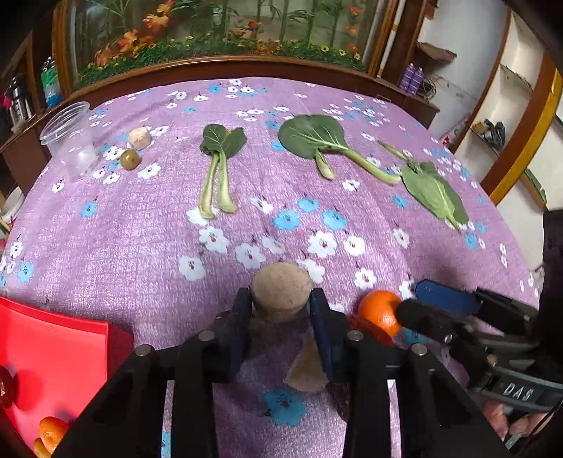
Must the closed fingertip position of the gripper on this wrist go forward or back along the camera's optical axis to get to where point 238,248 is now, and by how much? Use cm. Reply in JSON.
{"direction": "forward", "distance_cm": 2.9}

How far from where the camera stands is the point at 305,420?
96 mm

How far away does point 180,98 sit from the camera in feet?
1.02

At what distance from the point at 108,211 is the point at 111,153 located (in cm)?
12.2

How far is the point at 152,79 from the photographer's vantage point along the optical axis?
705 mm

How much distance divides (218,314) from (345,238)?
11.9 cm

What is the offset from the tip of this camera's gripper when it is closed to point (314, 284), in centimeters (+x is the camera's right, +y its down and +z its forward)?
(2.5, -0.1, 2.1)

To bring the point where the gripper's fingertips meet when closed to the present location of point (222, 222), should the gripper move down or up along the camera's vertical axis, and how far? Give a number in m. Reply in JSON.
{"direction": "up", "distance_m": 0.047}

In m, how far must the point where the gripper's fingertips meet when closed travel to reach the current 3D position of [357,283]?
0.07

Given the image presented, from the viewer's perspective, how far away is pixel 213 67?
780 mm

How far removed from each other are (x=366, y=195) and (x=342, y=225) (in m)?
0.06

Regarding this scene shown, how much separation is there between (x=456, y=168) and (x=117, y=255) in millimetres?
581

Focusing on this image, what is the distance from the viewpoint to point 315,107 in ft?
1.19

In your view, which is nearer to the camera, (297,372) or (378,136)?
(297,372)

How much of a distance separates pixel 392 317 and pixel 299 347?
0.06 m

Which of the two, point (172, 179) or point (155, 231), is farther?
point (172, 179)

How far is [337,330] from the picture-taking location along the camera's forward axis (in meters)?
0.08

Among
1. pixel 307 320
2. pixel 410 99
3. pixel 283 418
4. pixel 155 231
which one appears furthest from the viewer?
pixel 410 99

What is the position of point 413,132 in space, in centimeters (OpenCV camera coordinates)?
(31.8, -25.0, 40.4)

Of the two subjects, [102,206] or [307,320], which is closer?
[307,320]

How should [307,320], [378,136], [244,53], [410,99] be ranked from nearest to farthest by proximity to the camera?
[307,320], [378,136], [244,53], [410,99]

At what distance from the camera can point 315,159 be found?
0.775 ft

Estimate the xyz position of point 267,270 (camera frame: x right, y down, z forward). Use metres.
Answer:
(-0.007, 0.019, 0.124)

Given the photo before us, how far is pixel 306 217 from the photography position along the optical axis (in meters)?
0.19

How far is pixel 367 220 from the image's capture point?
0.20 metres

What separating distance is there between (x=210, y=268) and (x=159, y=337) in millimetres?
61

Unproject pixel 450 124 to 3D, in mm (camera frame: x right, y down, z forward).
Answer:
(1244, -832, 1056)
